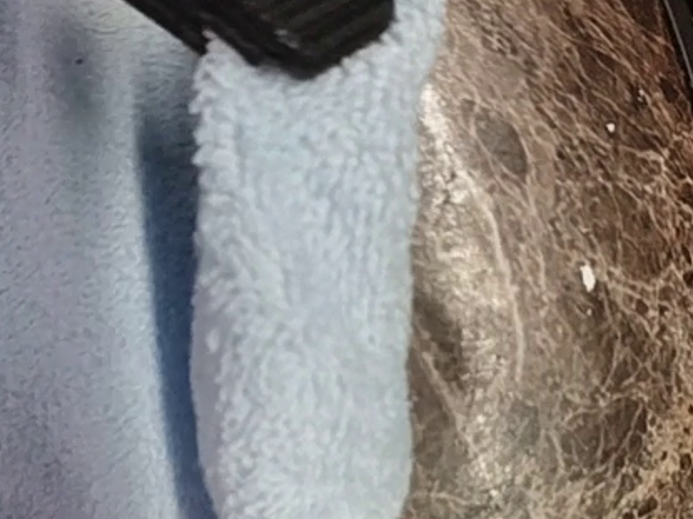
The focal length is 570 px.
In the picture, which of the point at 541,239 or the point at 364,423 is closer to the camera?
the point at 364,423

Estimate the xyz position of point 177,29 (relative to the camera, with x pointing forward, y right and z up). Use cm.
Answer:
(6.1, -1.9, 2.7)

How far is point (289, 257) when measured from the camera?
0.065m

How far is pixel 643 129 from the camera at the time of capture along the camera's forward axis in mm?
116

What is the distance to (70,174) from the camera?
89 mm

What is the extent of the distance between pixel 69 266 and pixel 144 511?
43 millimetres

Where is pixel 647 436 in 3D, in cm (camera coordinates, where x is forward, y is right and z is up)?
(10.9, 6.6, -3.8)

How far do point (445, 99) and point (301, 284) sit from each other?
0.062m

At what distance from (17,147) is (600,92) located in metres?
0.119

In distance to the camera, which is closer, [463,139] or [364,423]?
[364,423]

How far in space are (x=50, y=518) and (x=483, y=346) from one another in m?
0.085

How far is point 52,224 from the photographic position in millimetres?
88

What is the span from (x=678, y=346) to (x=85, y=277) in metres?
0.121

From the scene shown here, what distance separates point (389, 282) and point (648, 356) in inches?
3.01

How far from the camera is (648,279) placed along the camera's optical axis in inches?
4.44

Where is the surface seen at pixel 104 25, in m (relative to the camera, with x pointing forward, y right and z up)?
(0.091, -0.043, 0.042)

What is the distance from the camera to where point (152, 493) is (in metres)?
0.083

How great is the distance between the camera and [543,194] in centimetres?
11.1

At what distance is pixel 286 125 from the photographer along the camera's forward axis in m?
0.064

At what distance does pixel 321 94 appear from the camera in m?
0.063
